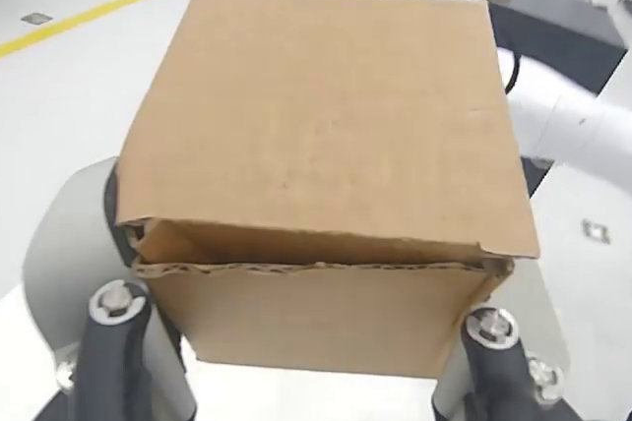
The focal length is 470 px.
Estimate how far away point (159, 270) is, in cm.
8.8
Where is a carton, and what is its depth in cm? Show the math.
Location: (327, 153)
Edges: (117, 174), (527, 192)
Apparent span = √((527 − 117)² + (192 − 174)²) = 410 px
Real span ≈ 7.8 cm
Distance from the camera = focal length × real span / apparent span = 470 × 7.8 / 410 = 8.9 cm
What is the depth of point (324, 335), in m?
0.111
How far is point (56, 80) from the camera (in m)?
2.046
